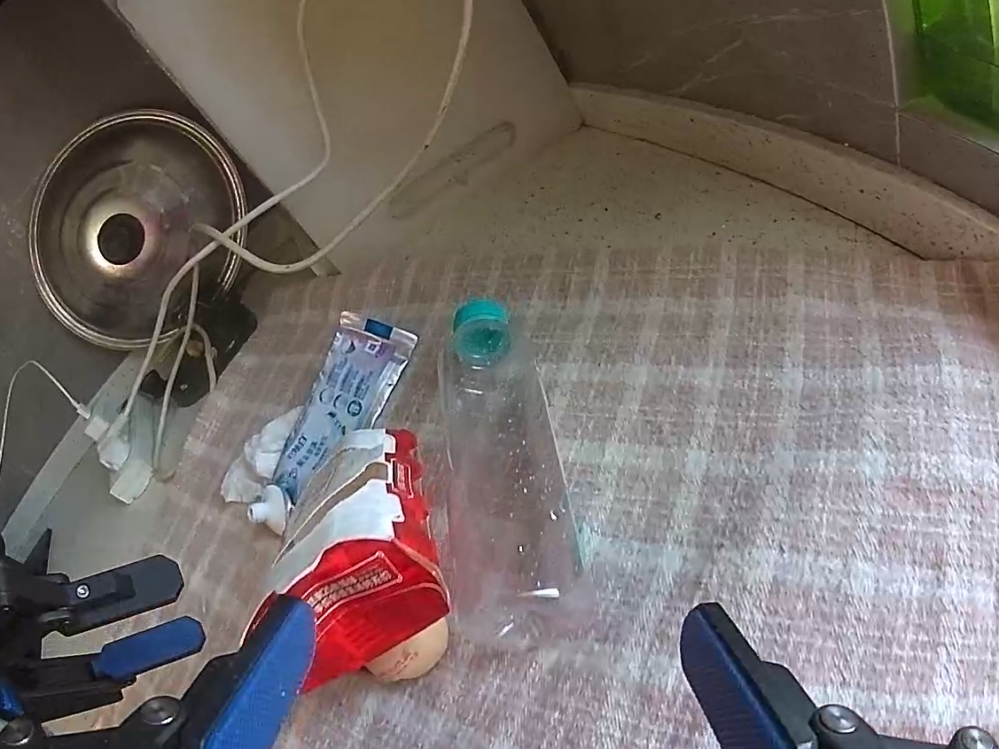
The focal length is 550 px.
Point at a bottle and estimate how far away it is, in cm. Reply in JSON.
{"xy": [506, 494], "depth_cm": 27.5}
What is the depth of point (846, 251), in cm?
26.2
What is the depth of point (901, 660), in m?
0.143
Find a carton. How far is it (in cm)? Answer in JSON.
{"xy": [364, 573], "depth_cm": 17.7}
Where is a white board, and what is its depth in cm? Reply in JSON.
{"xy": [355, 15], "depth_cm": 32.0}
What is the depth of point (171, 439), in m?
0.515
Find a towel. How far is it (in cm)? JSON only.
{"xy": [843, 547], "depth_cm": 17.7}
